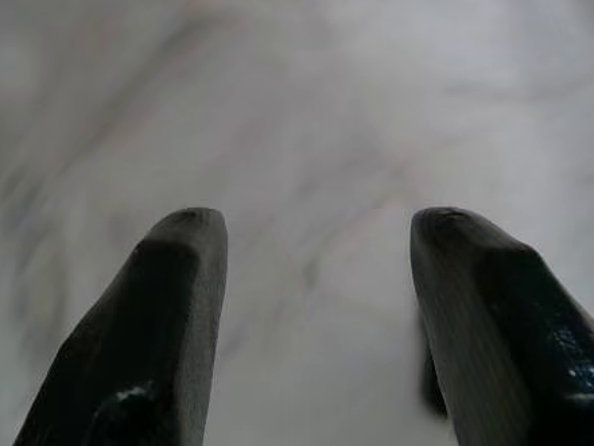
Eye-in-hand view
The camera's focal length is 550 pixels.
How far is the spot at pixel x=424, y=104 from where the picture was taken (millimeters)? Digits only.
793
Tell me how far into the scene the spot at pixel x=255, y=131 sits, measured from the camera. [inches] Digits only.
31.3
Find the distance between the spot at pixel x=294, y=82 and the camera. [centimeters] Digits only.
79.9
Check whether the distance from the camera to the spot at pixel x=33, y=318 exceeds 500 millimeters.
Yes
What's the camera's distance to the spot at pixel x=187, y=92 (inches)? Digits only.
31.8
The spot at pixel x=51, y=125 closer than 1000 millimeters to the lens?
Yes
